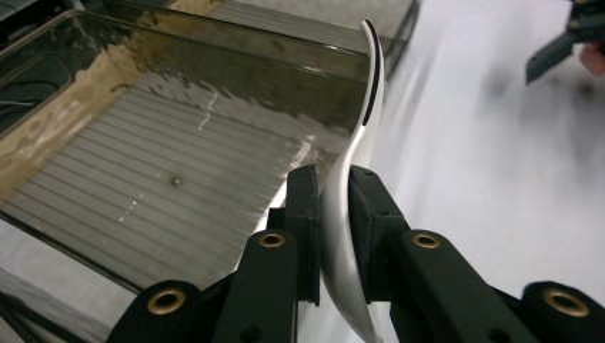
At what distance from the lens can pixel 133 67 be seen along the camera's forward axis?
292 mm

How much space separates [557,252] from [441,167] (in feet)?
0.30

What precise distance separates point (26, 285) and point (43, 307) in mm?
23

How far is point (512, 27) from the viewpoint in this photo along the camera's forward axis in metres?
0.35

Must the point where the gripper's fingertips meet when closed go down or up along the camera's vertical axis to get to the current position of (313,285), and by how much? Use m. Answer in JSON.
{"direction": "down", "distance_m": 0.020}

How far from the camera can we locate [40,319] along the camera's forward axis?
18.6 centimetres

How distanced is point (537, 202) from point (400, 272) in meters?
0.22

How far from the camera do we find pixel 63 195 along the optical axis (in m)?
0.24

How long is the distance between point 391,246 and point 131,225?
0.21 metres

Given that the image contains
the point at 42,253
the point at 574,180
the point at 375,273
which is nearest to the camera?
the point at 375,273

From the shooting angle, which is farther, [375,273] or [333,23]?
[333,23]

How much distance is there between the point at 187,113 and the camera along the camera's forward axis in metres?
0.28

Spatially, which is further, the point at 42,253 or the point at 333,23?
the point at 333,23

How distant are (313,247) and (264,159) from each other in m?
0.18

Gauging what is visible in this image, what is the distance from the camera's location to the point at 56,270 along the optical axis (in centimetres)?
20.4

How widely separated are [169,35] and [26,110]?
129mm

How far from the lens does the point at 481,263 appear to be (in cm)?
20.1

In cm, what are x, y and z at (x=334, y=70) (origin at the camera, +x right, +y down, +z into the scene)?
(2.2, -6.8, 21.1)

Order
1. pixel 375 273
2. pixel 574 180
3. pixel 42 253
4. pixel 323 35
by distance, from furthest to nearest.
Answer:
pixel 323 35
pixel 574 180
pixel 42 253
pixel 375 273

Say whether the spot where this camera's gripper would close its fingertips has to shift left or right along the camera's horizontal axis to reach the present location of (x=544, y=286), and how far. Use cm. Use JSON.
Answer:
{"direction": "right", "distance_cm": 3.6}

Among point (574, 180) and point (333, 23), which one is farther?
point (333, 23)

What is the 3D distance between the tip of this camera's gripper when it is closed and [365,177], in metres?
0.02

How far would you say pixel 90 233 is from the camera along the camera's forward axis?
219mm

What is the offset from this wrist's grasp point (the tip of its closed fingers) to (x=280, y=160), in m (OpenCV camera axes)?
(-0.027, -0.016, 0.136)

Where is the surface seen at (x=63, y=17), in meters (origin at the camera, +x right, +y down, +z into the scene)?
(-0.193, -0.124, 0.248)

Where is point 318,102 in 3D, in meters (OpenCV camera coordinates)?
(0.012, -0.052, 0.232)

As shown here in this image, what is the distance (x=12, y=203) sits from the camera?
0.23 metres
